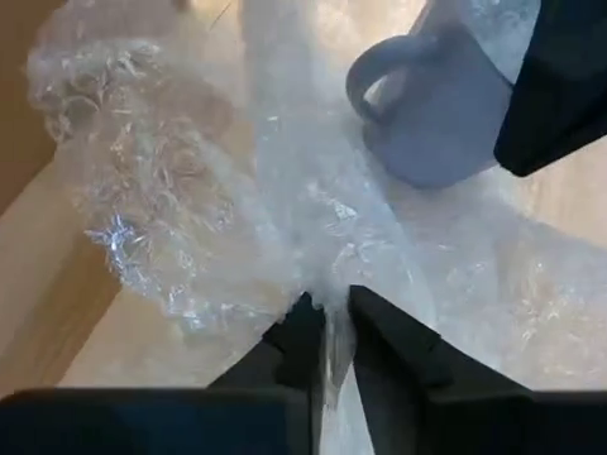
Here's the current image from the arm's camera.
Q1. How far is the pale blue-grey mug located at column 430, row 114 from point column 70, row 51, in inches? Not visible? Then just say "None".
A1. 7.1

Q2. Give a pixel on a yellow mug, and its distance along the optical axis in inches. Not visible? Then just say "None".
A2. None

